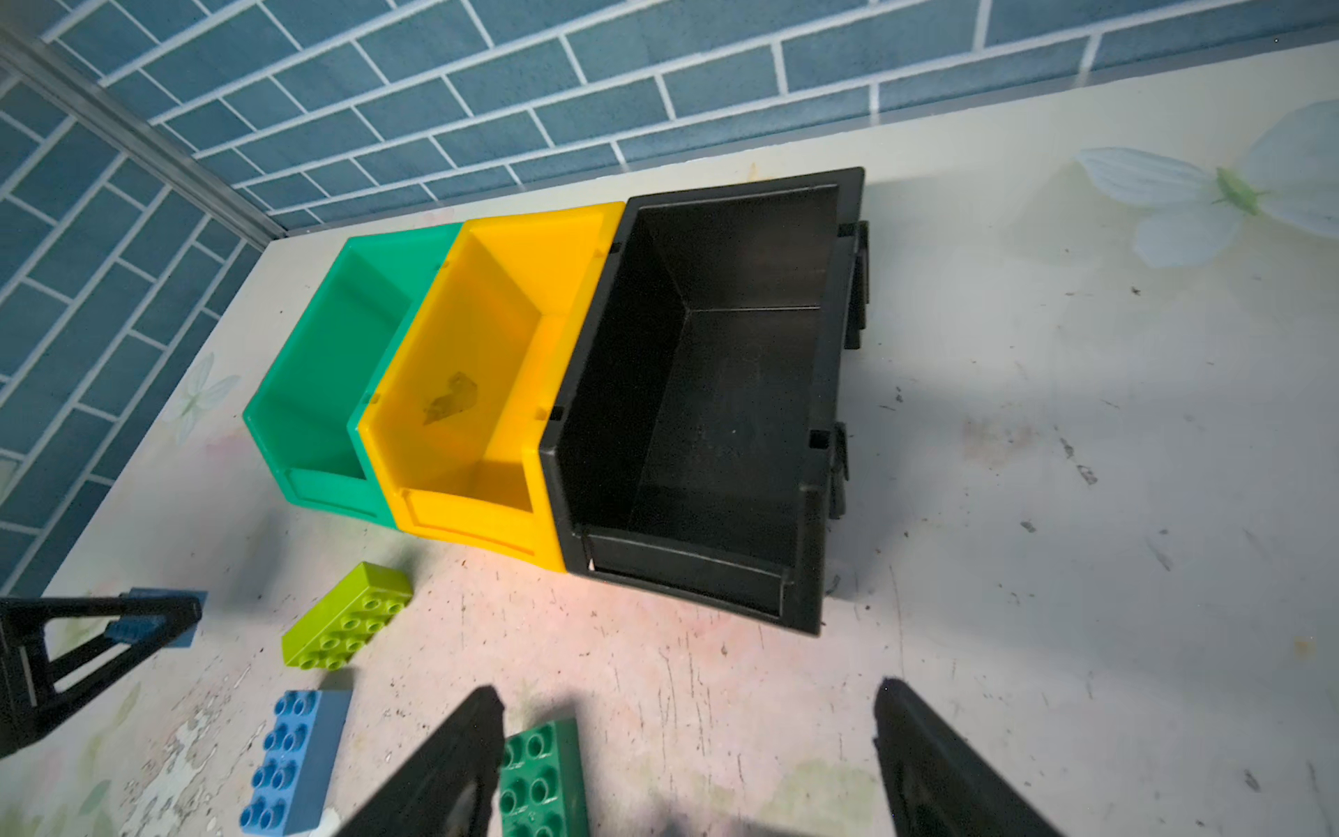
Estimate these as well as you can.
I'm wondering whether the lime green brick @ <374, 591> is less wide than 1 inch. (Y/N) N
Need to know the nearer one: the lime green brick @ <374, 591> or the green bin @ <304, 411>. Of the lime green brick @ <374, 591> and the green bin @ <304, 411>, nearest the camera position is the lime green brick.
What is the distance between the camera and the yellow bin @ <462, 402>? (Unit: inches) The distance between the lens and the yellow bin @ <462, 402> is 11.9 inches.
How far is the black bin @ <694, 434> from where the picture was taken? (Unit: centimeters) In camera coordinates, the black bin @ <694, 434> has a depth of 27.1 centimeters.
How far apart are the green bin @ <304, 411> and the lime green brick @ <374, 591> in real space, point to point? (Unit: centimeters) From the green bin @ <304, 411> to the lime green brick @ <374, 591> it is 14.2 centimeters.
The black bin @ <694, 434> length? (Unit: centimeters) The overall length of the black bin @ <694, 434> works out to 18.5 centimeters.
